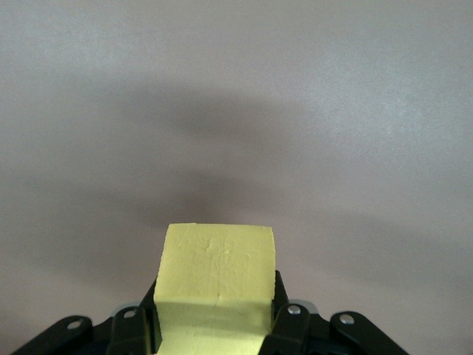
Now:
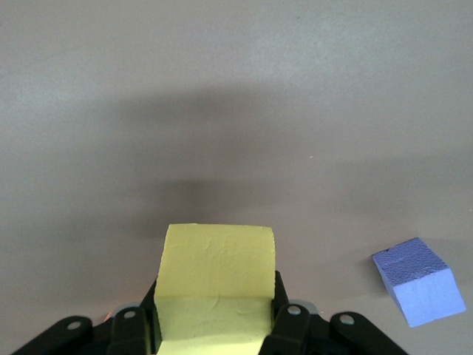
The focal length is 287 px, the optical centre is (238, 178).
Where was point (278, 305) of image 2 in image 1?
on the gripper
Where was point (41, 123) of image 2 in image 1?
[208, 90]
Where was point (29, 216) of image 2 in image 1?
[144, 178]
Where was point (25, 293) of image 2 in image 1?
[96, 254]
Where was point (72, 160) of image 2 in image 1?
[222, 138]
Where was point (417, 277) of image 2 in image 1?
out of view
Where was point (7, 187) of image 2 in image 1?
[137, 141]
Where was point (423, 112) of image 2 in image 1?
out of view
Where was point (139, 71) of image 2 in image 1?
[342, 77]
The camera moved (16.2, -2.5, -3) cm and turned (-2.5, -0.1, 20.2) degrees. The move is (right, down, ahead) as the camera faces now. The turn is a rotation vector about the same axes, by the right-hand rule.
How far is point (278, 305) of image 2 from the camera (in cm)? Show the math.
In image 1: it moves with the camera, so can't triangulate
Estimated depth ≈ 12.2 cm
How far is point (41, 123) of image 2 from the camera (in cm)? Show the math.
In image 1: (208, 90)
Lens distortion: small
With the camera's turn undone = (208, 90) rotated by (2.5, 0.1, -20.2) degrees = (177, 92)
Disparity in x = 177 - 41 = 136 px
Pixels from centre = 177 - 238 = -61 px
Depth = (focal length · move right - pixels from centre · move ahead) / disparity = (287 · 16.2 - (-61) · (-3)) / 136 = (4649.4 - 183) / 136 = 4466.4 / 136 = 32.8 cm
